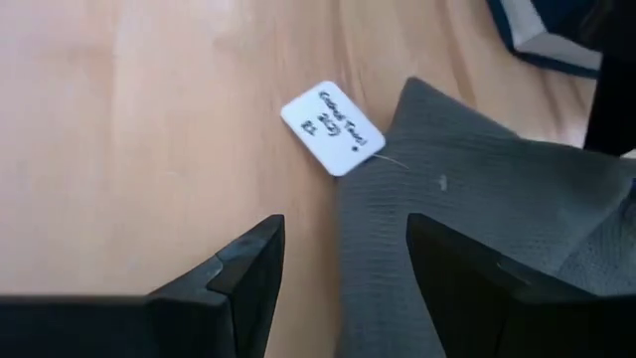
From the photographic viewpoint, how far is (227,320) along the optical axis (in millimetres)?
60

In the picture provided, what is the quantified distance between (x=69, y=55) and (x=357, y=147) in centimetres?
13.3

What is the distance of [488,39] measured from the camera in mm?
277

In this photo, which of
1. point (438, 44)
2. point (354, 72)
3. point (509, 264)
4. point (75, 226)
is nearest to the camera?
point (509, 264)

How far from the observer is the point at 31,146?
119 mm

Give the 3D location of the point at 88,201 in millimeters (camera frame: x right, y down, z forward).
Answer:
(-85, 8, 121)

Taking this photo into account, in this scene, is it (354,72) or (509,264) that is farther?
(354,72)

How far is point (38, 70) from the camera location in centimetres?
12.7

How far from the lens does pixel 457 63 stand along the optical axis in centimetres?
24.7

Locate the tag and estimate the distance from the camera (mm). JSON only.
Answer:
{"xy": [333, 130], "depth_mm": 171}

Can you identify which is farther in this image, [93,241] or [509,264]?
[93,241]

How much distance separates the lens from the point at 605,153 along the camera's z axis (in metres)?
0.165

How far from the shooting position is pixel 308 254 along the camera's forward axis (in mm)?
151

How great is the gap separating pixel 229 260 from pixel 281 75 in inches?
4.95

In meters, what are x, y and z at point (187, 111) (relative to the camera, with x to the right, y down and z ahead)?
(-0.059, -0.031, 0.148)

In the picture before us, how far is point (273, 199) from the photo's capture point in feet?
0.500

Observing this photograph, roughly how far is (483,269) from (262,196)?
0.101 metres

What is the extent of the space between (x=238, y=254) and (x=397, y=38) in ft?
0.665
